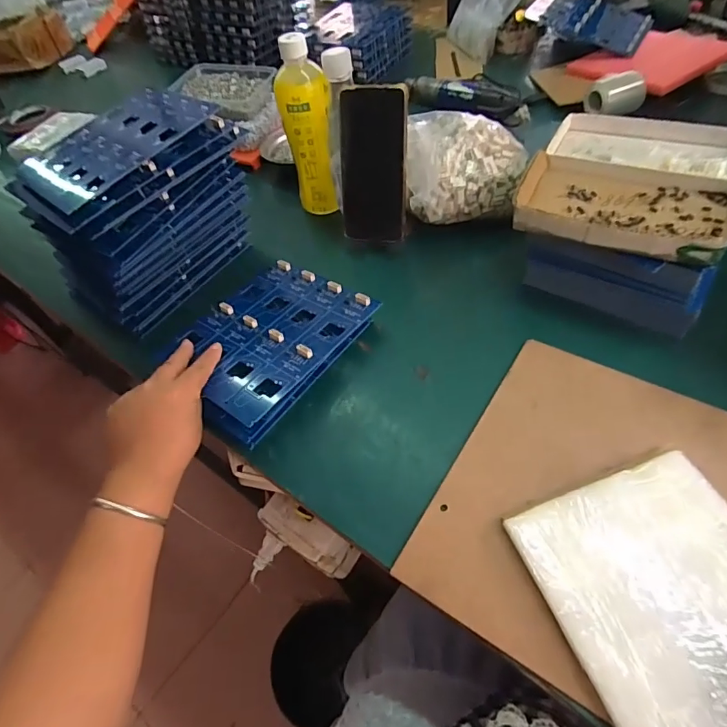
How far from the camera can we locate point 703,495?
34.7cm

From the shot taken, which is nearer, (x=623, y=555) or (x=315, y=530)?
(x=623, y=555)

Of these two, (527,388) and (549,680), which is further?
(527,388)

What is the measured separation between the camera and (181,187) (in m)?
0.507

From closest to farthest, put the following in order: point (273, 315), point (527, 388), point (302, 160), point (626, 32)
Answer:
point (527, 388), point (273, 315), point (302, 160), point (626, 32)

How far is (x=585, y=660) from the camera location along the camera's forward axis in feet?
0.975

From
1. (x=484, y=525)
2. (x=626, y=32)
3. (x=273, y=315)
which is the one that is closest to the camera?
(x=484, y=525)

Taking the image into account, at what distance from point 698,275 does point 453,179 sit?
27.1cm

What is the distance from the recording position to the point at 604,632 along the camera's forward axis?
0.996 ft

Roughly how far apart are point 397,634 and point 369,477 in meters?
0.180

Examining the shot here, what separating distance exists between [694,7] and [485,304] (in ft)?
2.493

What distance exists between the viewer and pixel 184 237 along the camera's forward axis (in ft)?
1.730

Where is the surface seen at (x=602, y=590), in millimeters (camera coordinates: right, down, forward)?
(164, 156, 318)

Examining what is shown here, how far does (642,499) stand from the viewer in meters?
0.348

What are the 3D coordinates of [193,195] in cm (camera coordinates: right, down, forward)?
(-19.1, -19.0, 52.2)

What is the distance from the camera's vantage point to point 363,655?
482 millimetres

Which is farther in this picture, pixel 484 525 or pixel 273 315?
pixel 273 315

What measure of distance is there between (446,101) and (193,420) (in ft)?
2.141

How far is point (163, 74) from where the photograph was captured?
1071 millimetres

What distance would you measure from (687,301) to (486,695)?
0.399m

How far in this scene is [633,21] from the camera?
76.8 cm

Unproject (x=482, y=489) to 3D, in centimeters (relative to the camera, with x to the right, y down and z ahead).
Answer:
(9.9, 10.5, 38.4)

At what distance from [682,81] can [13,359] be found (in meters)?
2.057
